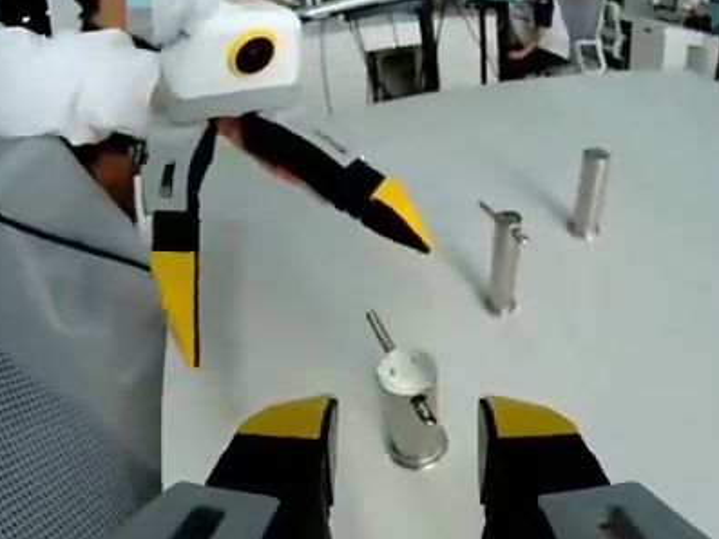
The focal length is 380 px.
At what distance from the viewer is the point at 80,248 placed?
0.760 feet

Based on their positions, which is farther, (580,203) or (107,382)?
(580,203)

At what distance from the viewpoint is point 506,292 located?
197 millimetres

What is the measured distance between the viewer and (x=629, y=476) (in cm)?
12.0

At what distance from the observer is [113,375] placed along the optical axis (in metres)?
0.209

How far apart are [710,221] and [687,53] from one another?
11.611 feet

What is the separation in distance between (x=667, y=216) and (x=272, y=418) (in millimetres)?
323

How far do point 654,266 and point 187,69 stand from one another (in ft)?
1.006

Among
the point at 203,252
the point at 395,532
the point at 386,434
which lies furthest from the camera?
the point at 203,252

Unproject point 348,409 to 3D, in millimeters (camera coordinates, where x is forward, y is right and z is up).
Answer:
(182, -6, -69)

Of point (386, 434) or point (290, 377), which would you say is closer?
point (386, 434)

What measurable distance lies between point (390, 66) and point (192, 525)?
8.688 ft

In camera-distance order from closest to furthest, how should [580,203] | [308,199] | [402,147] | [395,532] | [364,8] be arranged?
[395,532] → [580,203] → [308,199] → [402,147] → [364,8]

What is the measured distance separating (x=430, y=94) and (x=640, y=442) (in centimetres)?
55.7

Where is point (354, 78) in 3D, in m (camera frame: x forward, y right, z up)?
(1.839, -0.039, 0.993)

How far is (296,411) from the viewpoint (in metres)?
0.100

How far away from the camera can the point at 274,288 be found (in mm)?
260

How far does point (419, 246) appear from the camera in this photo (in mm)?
221

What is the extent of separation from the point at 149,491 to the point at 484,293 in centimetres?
23.7

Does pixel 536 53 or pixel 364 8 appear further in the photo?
pixel 536 53

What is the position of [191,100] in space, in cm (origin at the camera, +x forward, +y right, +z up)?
(16.9, -8.7, 8.3)

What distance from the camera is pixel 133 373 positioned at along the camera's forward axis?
0.222 metres

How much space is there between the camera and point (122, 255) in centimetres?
26.5
